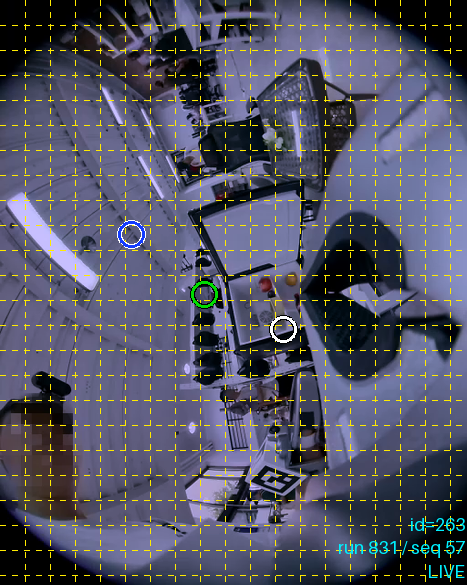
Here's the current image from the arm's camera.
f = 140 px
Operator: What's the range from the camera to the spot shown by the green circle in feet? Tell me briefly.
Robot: Roughly 7.1 feet.
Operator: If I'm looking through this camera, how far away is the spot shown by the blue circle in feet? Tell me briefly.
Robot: Roughly 7.4 feet.
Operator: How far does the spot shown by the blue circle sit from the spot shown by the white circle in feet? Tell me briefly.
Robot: Best guess: 10.0 feet.
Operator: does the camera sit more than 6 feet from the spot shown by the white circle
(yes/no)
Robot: No.
